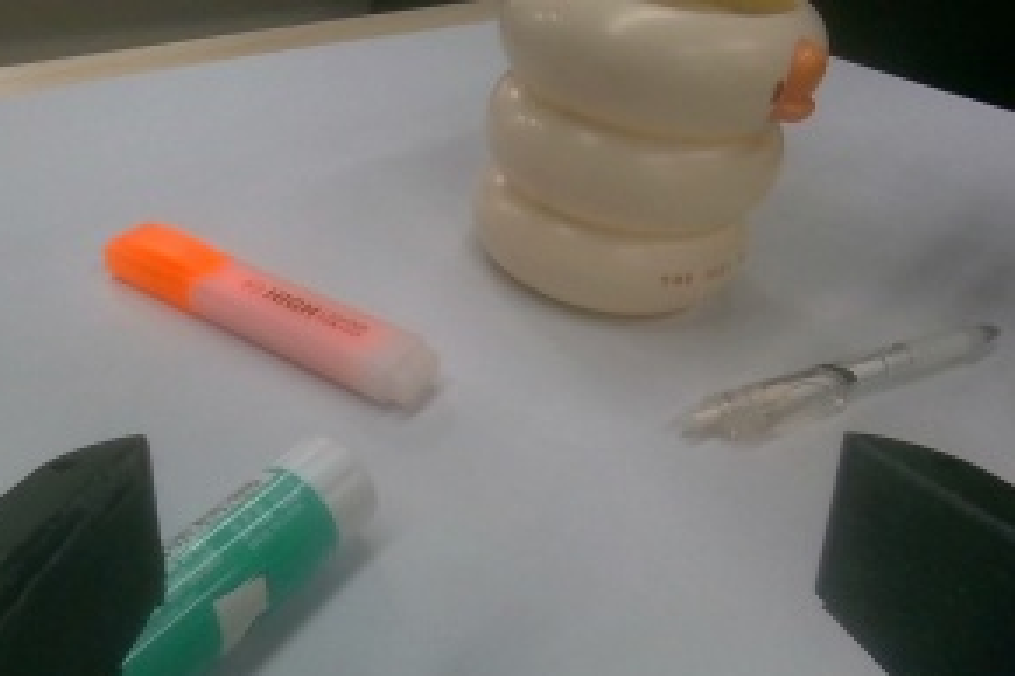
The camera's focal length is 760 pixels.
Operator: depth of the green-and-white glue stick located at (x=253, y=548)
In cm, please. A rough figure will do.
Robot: 16
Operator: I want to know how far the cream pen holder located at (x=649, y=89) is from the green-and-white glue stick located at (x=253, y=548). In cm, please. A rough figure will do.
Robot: 17
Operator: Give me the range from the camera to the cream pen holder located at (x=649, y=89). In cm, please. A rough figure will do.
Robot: 21
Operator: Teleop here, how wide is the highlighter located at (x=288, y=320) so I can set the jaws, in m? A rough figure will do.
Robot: 0.02
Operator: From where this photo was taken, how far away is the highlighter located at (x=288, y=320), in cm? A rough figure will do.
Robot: 23
